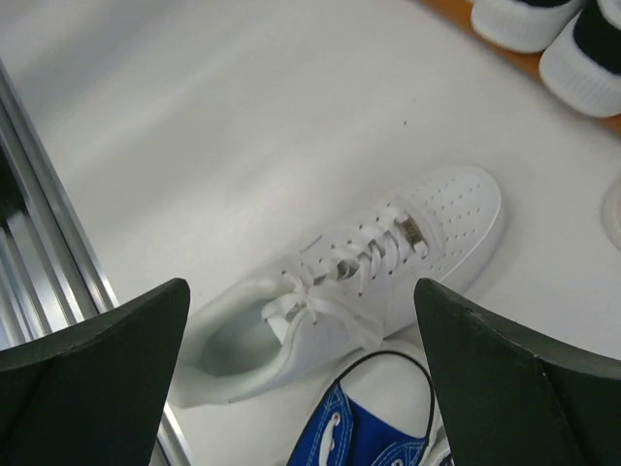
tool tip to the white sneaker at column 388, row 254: 121 mm
